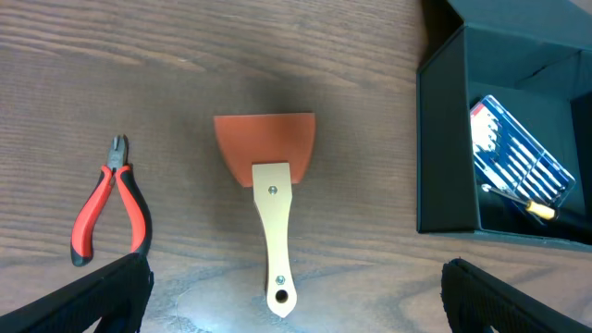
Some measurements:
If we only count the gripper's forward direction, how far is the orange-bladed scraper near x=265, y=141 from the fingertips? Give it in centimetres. 19.2 centimetres
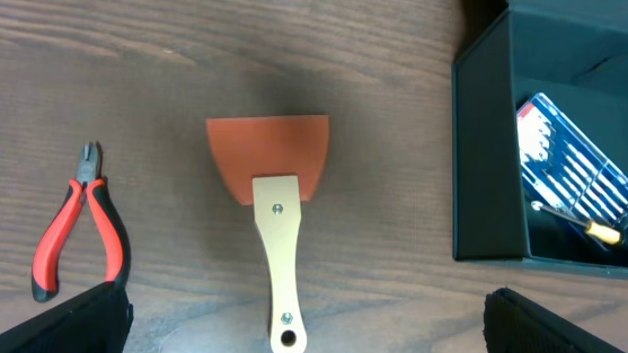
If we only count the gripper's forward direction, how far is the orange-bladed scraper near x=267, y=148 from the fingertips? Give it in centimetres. 19.2 centimetres
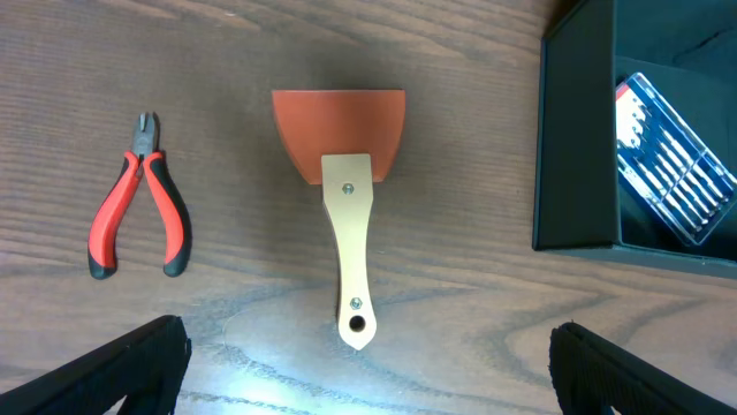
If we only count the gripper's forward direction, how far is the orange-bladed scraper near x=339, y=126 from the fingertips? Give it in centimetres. 19.3 centimetres
